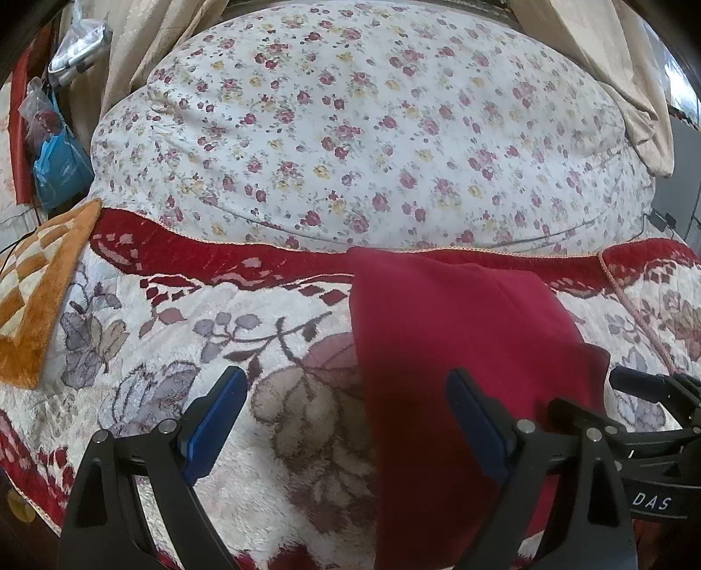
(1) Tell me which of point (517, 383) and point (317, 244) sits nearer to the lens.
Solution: point (517, 383)
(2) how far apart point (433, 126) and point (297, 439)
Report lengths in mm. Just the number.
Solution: 491
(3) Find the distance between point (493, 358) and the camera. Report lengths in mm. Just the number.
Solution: 149
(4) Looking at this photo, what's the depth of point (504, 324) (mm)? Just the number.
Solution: 169
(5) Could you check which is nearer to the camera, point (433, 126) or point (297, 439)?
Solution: point (297, 439)
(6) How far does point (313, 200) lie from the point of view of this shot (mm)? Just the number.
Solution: 416
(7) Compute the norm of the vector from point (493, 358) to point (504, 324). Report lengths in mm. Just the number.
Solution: 35
